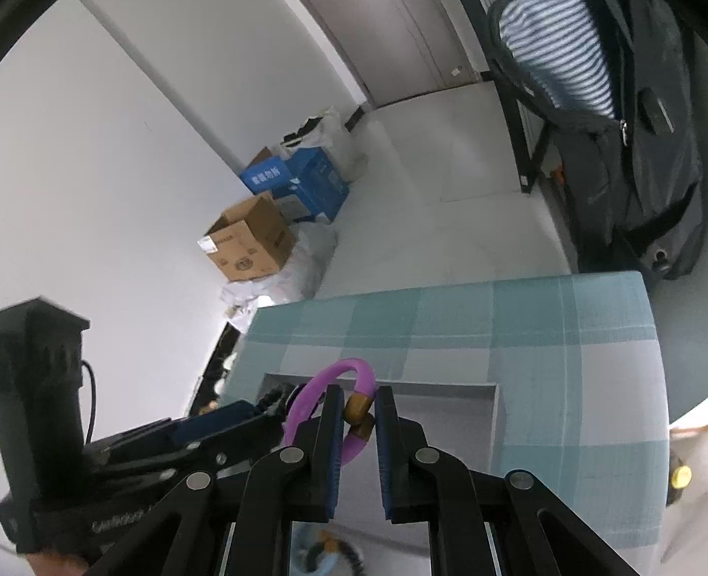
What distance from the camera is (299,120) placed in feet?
5.08

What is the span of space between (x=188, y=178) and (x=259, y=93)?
0.67 meters

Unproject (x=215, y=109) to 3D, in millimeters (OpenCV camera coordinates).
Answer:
(-609, -803, 1095)

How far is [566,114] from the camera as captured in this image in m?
0.17

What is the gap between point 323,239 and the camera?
1121 millimetres

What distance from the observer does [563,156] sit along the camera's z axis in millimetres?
241

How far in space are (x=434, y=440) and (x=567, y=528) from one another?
0.16 meters

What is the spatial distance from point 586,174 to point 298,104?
5.619ft

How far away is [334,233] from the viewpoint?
1183 mm

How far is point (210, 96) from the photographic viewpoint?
3.471 feet

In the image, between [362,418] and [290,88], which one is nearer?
[362,418]

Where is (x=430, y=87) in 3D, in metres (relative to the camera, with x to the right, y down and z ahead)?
(0.538, -1.467, 1.836)

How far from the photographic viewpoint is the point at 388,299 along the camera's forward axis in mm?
302

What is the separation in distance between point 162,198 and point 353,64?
1.76m

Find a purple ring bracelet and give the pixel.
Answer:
[324, 394]

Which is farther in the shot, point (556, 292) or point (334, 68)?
point (334, 68)

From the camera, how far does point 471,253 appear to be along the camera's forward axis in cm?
82.5

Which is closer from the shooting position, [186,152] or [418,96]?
[186,152]
